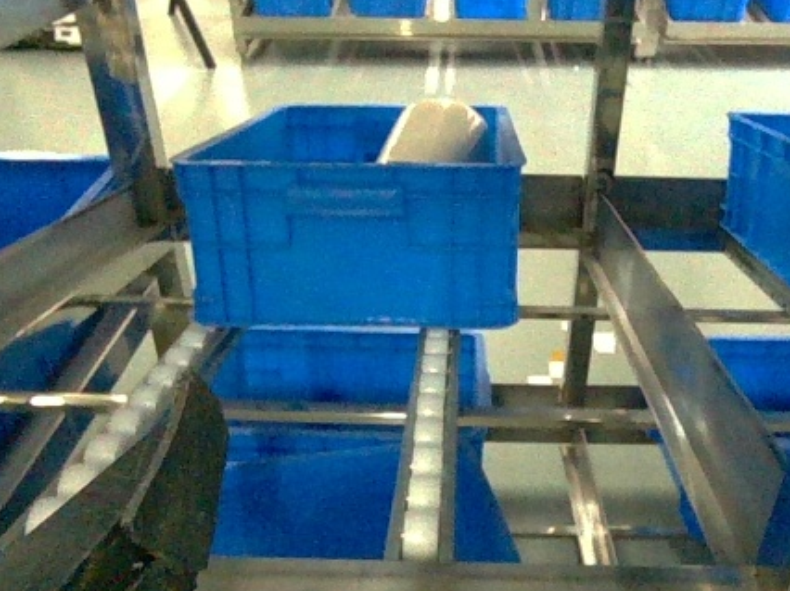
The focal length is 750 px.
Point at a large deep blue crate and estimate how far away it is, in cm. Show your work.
Pixel: (314, 234)
Edges: (187, 214), (517, 217)
Size in pixels = √((517 - 187)² + (217 - 214)²) = 330 px
Physical size ≈ 30.1 cm
Depth = focal length · physical size / size in pixels = 750 · 30.1 / 330 = 68.4 cm
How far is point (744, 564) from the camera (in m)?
0.472
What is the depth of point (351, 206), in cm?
67.3
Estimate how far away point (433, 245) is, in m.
0.692
